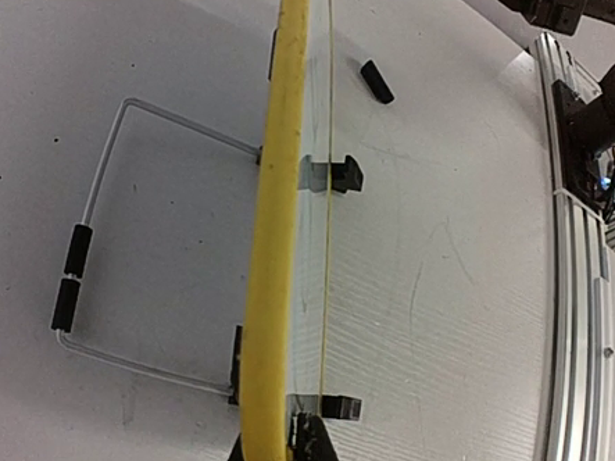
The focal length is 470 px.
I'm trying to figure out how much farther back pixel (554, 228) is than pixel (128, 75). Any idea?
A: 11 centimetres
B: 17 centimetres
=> B
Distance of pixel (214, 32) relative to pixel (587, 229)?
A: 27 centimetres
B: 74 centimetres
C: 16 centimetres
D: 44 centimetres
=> D
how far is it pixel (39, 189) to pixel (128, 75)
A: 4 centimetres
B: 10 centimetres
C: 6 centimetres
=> B
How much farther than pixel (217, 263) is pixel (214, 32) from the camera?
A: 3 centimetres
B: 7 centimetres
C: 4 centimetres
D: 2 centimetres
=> B
